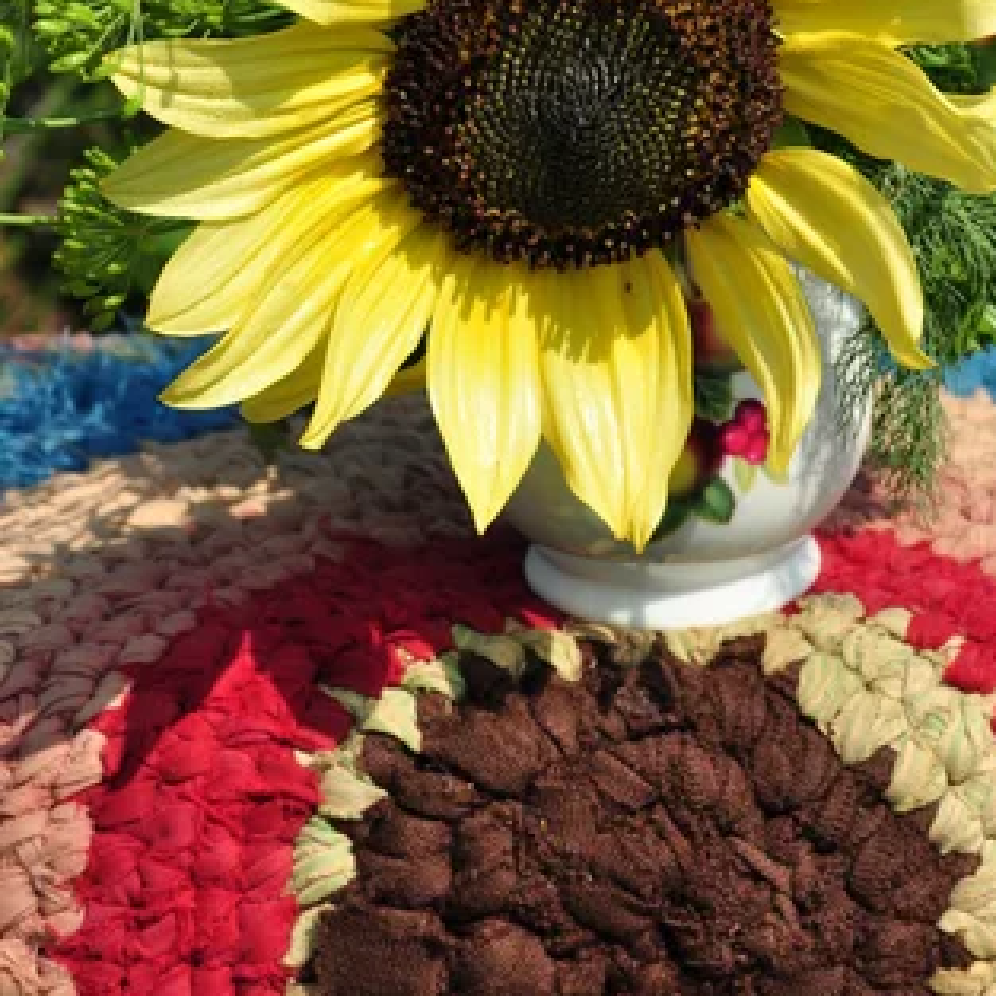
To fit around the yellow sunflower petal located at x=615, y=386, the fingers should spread 0.026 metres.
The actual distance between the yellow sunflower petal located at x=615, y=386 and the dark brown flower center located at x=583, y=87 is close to 0.057 metres.
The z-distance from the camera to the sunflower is 0.665 metres.
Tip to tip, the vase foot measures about 0.056 metres.
